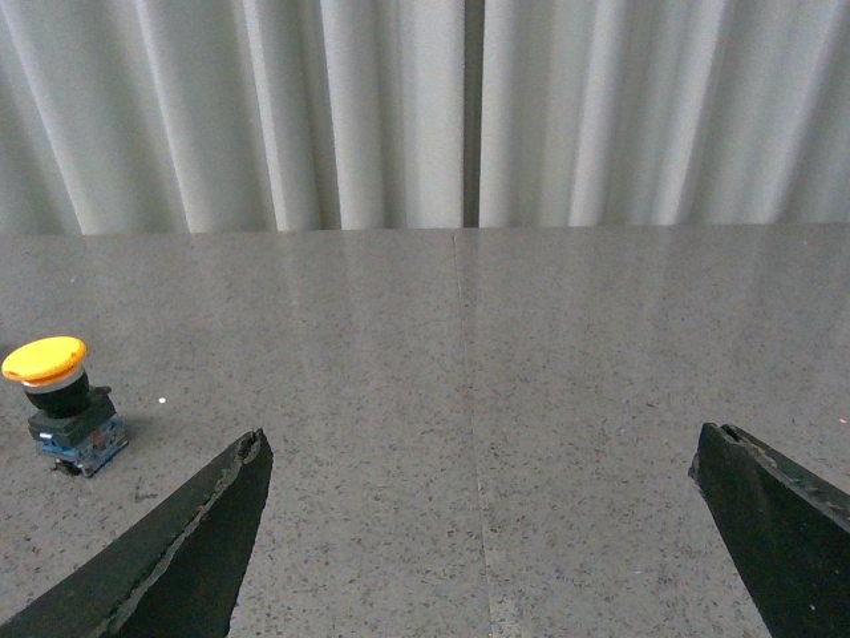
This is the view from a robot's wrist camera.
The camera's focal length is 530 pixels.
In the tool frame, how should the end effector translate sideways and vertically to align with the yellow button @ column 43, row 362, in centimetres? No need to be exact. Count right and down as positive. -21, 9
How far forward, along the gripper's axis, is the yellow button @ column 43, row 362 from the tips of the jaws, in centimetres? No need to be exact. 15
